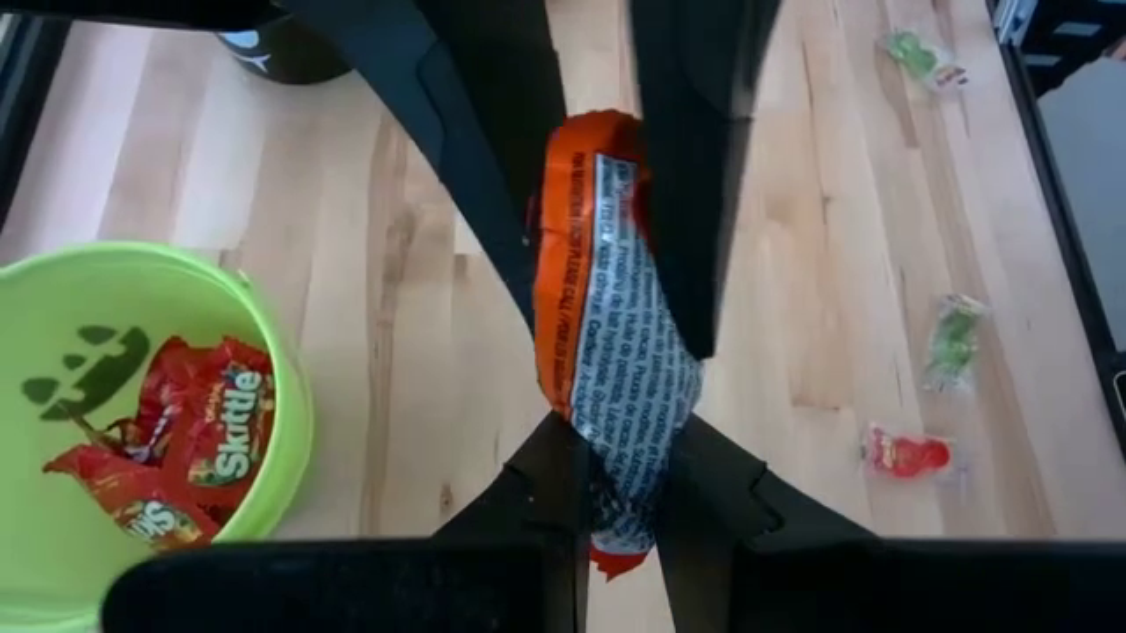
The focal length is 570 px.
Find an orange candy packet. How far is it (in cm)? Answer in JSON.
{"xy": [606, 334], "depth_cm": 8.1}
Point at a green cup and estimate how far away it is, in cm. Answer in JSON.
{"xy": [122, 280], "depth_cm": 25.1}
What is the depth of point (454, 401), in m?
0.34
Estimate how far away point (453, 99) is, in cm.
7.9
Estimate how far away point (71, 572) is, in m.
0.23
